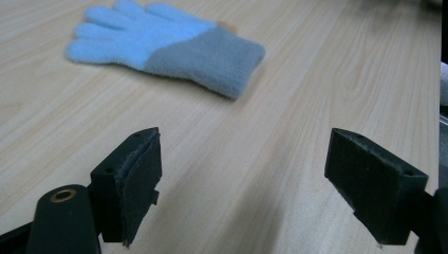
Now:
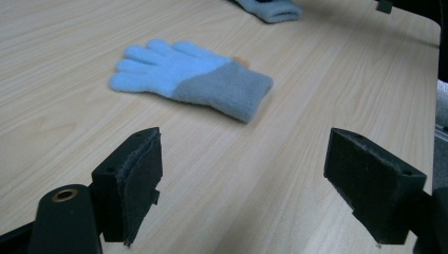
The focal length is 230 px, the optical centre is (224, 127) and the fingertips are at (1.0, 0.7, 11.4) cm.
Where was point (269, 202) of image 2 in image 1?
[263, 193]
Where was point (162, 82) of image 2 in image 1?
[132, 51]
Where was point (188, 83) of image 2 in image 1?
[164, 52]
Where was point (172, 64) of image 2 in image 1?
[145, 29]
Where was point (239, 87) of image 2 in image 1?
[225, 58]
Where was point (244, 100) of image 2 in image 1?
[232, 72]
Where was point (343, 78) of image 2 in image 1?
[343, 48]
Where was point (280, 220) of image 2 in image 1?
[275, 213]
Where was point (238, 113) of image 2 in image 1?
[224, 88]
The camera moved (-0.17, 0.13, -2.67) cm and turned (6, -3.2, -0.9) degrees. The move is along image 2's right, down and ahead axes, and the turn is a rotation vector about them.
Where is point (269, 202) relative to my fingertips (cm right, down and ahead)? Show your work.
Match in image 1: (263, 193)
Lens distortion: small
Without the rotation = (263, 193) rotated by (-6, 3.2, 0.9) degrees = (277, 222)
Disparity in y = 222 - 202 = 20 px
Pixels from centre = 222 - 127 = 95 px
Depth = (focal length × move down - pixels from centre × move ahead) / disparity = (230 × 0.13 - 95 × (-2.67)) / 20 = (29.9 - (-253.65)) / 20 = 283.55 / 20 = 14.2 cm
Right of the camera = (x - centre x) × depth / focal length = (269 - 224) × 14.2 / 230 = 2.8 cm
Down from the camera = (y - centre y) × depth / focal length = (202 - 127) × 14.2 / 230 = 4.6 cm
From the fingertips = (right, down, depth) - fingertips = (2.8, 4.6, 14.2) - (1.0, 0.7, 11.4) = (1.8, 3.9, 2.8) cm
Between the fingers? no
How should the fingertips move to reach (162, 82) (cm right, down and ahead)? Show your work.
Match in image 1: (132, 51)
Lens distortion: small
Without the rotation = (132, 51) rotated by (-6, 3.2, 0.9) degrees = (150, 77)
Disparity in x = 150 - 162 = -12 px
Pixels from centre = 150 - 224 = -74 px
Depth = (focal length × move right - pixels from centre × move ahead) / disparity = (230 × (-0.17) - (-74) × (-2.67)) / (-12) = (-39.1 - 197.58) / (-12) = -236.68 / (-12) = 19.7 cm
Right of the camera = (x - centre x) × depth / focal length = (162 - 224) × 19.7 / 230 = -5.3 cm
Down from the camera = (y - centre y) × depth / focal length = (82 - 127) × 19.7 / 230 = -3.9 cm
From the fingertips = (right, down, depth) - fingertips = (-5.3, -3.9, 19.7) - (1.0, 0.7, 11.4) = (-6.3, -4.6, 8.3) cm
Between the fingers? no
